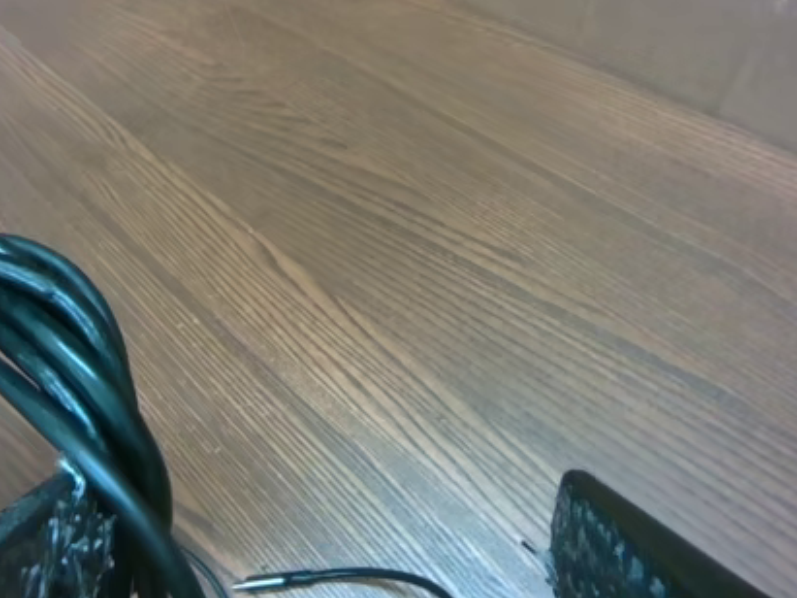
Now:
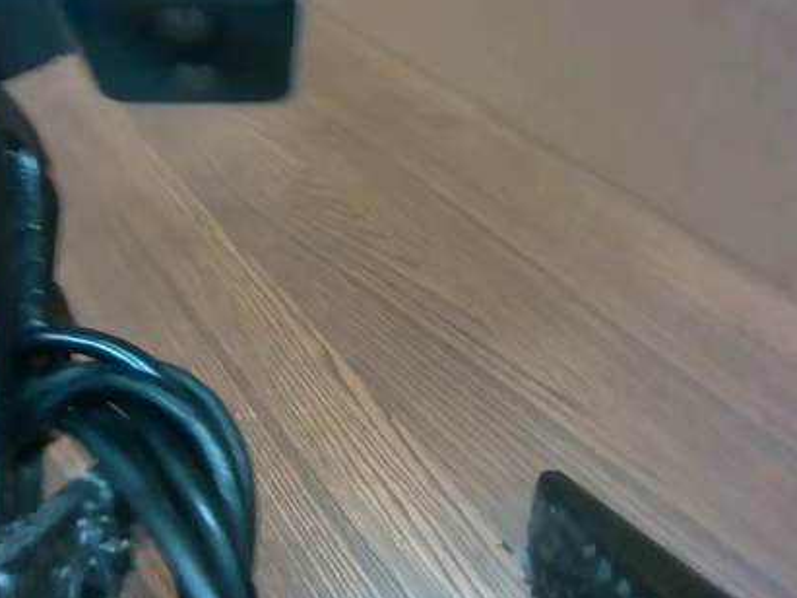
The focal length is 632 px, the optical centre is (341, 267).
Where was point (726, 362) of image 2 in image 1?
[662, 194]
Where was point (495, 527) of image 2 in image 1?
[459, 393]
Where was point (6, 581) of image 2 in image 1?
on the gripper
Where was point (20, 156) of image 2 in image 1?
moved
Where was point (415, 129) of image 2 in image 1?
[327, 5]
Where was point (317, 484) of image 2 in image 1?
[270, 376]
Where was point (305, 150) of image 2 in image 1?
[212, 43]
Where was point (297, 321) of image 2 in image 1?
[228, 220]
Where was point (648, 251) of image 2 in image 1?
[578, 97]
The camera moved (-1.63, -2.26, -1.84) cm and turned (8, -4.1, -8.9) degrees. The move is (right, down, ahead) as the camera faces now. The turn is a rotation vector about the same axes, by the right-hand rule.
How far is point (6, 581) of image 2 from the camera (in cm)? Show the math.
Match in image 1: it moves with the camera, so can't triangulate
Depth by eye ~ 6.2 cm
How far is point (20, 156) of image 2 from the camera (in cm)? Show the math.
Match in image 1: it moved, so can't triangulate
Depth by eye ~ 12.6 cm
